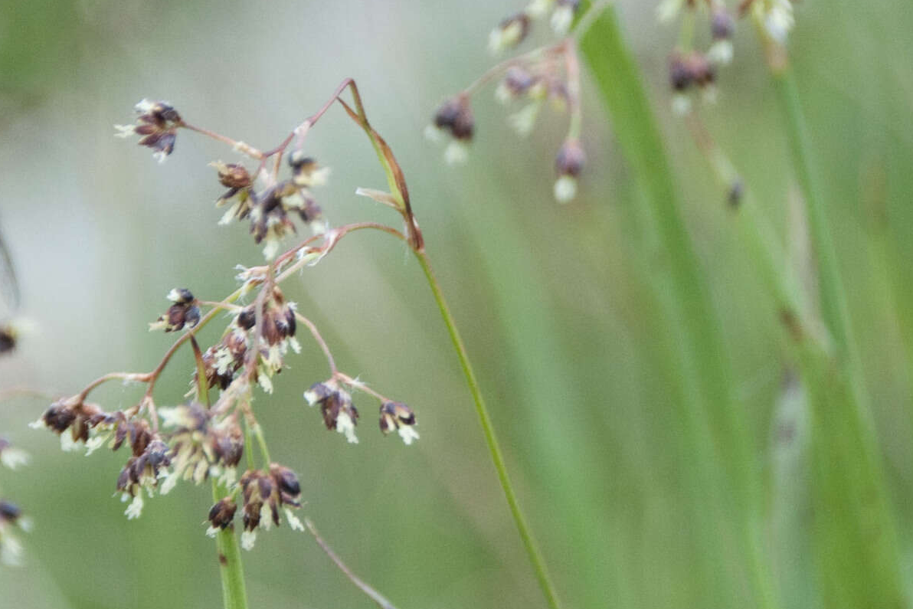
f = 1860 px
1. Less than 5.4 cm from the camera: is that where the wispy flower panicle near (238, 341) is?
no
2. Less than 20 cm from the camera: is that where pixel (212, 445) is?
yes
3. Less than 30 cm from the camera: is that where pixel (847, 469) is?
yes
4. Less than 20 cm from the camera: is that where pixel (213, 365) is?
yes
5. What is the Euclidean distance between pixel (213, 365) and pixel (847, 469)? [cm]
Close to 5.6 cm.
